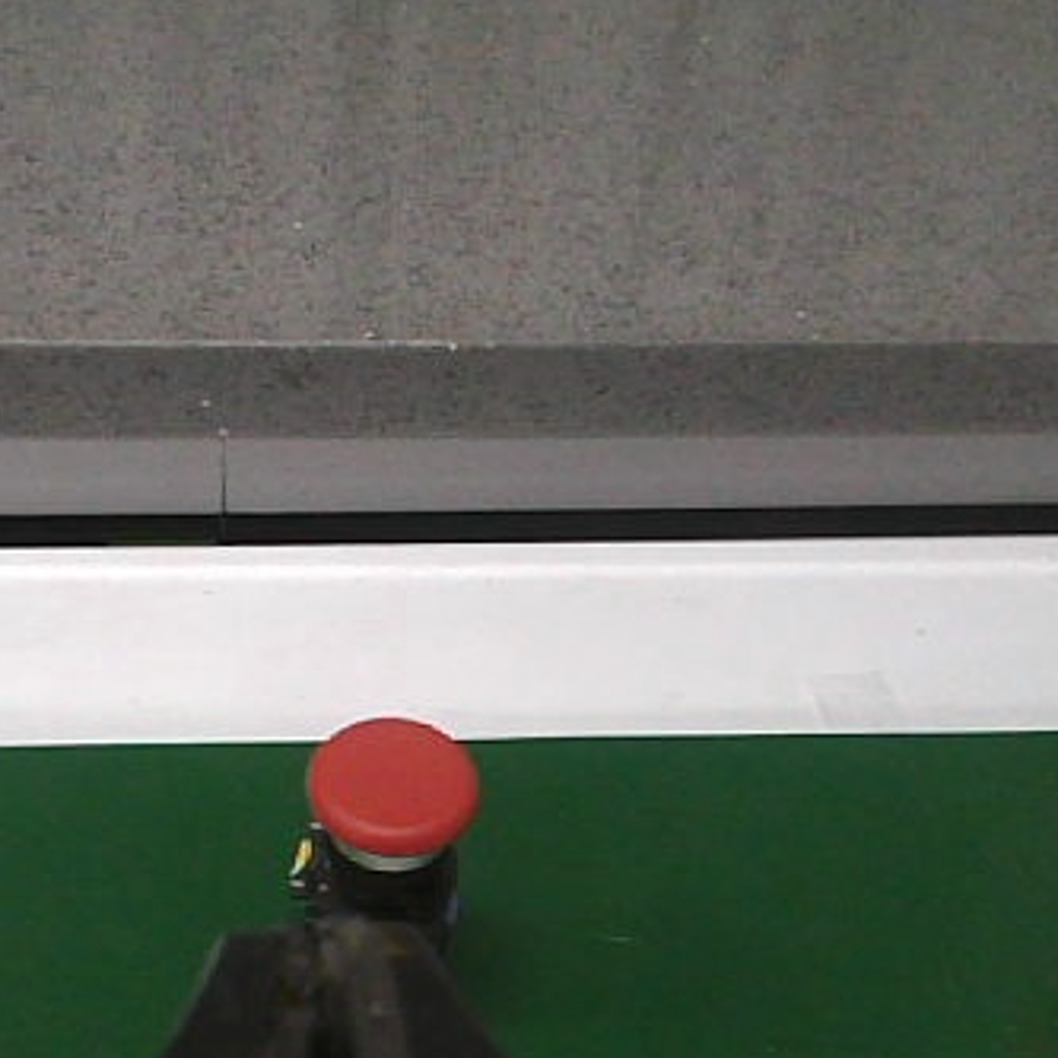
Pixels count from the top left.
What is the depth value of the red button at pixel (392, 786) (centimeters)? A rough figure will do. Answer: 36 cm
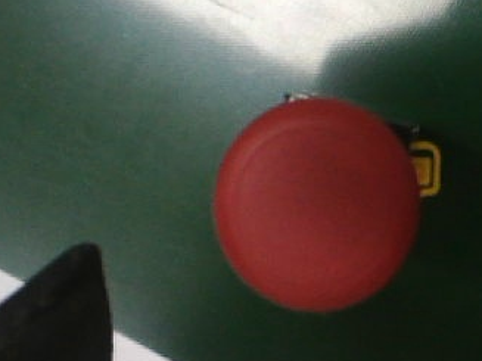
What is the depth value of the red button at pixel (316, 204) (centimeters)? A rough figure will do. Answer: 13 cm
